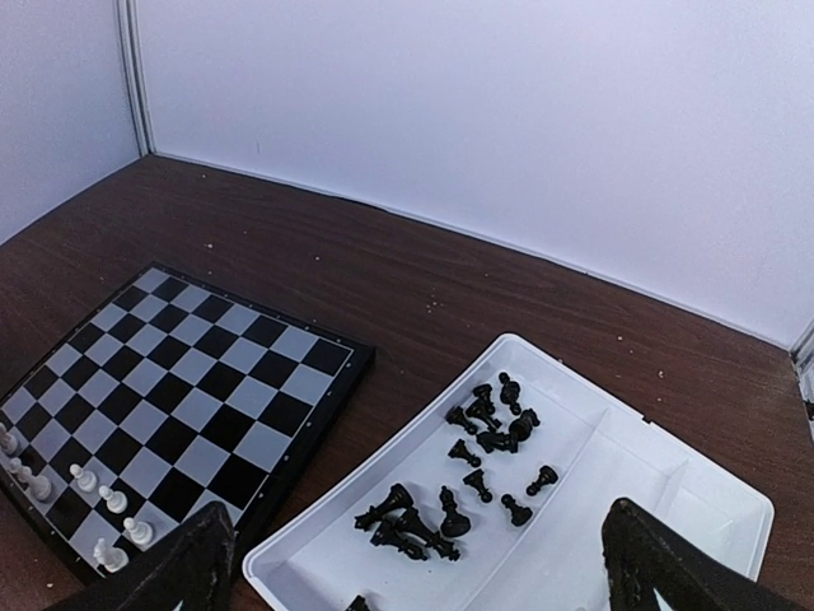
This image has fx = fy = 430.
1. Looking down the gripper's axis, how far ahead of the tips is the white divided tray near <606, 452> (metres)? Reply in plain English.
The gripper's remaining advance to be level with the white divided tray near <606, 452> is 0.173 metres.
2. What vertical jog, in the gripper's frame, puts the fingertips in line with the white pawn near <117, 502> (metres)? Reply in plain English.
In the gripper's own frame, the vertical correction needed to align with the white pawn near <117, 502> is 0.123 metres down.
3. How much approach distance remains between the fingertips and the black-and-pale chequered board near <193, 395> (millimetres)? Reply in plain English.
To be level with the black-and-pale chequered board near <193, 395>, the gripper must still advance 185 millimetres.
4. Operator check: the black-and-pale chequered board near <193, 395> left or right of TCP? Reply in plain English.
The black-and-pale chequered board near <193, 395> lies to the gripper's left.
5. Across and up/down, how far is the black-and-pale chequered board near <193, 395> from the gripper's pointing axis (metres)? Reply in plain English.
The in-plane displacement from the gripper axis to the black-and-pale chequered board near <193, 395> amounts to 0.173 metres to the left and 0.101 metres down.
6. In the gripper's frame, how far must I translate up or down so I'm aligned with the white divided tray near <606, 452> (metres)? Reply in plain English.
In the gripper's own frame, the vertical correction needed to align with the white divided tray near <606, 452> is 0.147 metres down.
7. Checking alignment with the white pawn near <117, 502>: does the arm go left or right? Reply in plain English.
For alignment with the white pawn near <117, 502>, the direction of travel is left.
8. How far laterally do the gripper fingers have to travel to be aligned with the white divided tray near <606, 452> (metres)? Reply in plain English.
Taken left-right from the claw, the white divided tray near <606, 452> is located 0.153 metres to the right.
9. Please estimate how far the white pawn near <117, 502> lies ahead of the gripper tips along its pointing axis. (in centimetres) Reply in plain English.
Along where the gripper points, the separation between its tips and the white pawn near <117, 502> is 8.5 centimetres.
